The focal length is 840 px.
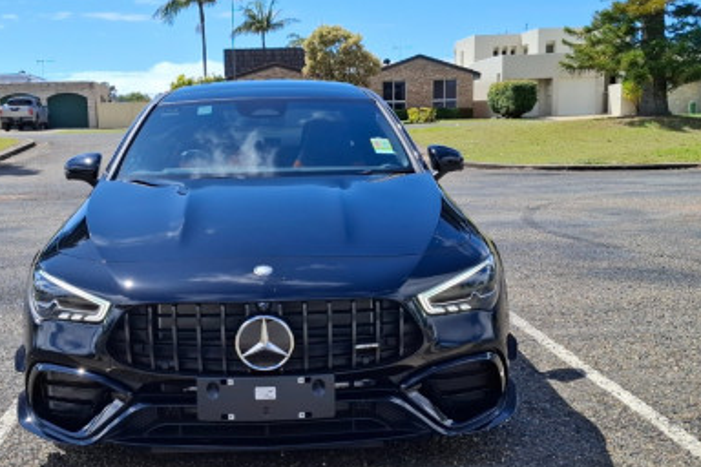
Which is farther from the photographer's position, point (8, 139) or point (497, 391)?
point (8, 139)

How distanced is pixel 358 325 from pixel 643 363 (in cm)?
233

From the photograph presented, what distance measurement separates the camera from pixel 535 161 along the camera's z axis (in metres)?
19.8

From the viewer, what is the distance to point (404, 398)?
304 centimetres

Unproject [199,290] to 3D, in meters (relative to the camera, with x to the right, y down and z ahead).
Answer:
(-0.54, 0.20, 2.95)

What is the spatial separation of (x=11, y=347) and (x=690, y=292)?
479cm

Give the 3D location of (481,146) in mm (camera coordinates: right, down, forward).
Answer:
(3756, -2500, 24785)

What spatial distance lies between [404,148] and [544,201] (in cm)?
828

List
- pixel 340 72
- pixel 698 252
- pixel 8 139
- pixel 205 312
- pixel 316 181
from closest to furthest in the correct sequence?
pixel 205 312 → pixel 316 181 → pixel 698 252 → pixel 8 139 → pixel 340 72

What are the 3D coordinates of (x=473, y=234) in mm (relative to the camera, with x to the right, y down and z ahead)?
(516, 5, 3585)

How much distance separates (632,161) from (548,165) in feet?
6.24

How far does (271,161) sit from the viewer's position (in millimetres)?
4358

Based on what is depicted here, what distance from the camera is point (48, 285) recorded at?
10.2ft

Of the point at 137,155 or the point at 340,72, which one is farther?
the point at 340,72

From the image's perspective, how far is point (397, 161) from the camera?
4391 mm

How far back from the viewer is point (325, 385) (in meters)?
2.95

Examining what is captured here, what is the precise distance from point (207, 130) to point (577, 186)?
1108 centimetres

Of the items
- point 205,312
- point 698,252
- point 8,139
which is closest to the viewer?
point 205,312

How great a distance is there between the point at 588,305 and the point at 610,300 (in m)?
0.25

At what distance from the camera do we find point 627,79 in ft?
86.9

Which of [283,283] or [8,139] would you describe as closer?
[283,283]

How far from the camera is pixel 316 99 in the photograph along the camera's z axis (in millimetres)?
4903

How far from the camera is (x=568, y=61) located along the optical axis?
93.3 feet
